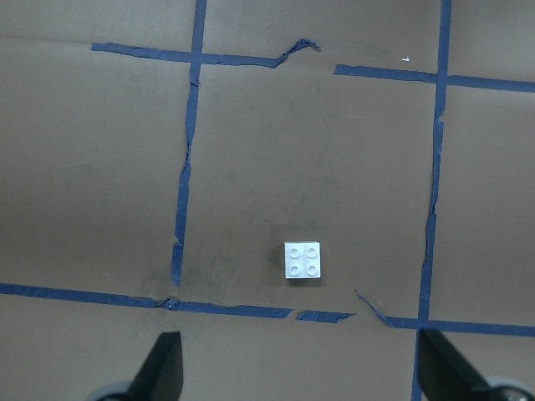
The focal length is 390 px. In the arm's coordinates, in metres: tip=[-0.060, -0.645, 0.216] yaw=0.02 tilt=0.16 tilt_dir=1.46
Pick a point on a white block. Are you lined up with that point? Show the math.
White block: pixel (302, 255)
Where the gripper would land: (279, 275)
Offset right in the image ≈ 0.020 m
Offset up in the image ≈ 0.020 m
Image right, in the arm's axes = (cos(yaw), sin(yaw)) = (cos(0.02), sin(0.02)) = (1.000, 0.020)
Image up, in the arm's axes = (-sin(yaw), cos(yaw)) = (-0.020, 1.000)
Move = offset right × image right + offset up × image up = 0.020 × (1.000, 0.020) + 0.020 × (-0.020, 1.000) = (0.020, 0.020) m
New position = tip + move = (-0.060, -0.645) + (0.020, 0.020) = (-0.040, -0.625) m
Length of the move = √(0.020² + 0.020²) = 0.028 m
Lined up (within 0.02 m)? 0.028 ≥ 0.02, so no
